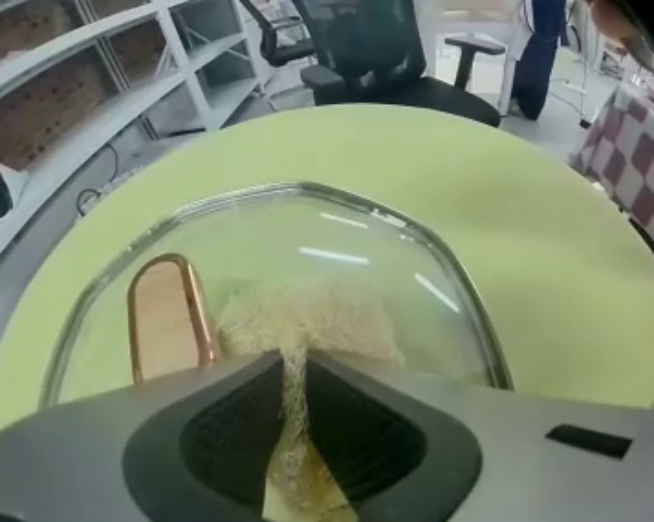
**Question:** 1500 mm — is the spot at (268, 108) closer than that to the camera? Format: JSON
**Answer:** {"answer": false}

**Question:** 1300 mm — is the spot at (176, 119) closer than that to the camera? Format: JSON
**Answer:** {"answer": false}

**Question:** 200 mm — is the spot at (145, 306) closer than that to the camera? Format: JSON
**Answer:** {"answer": true}

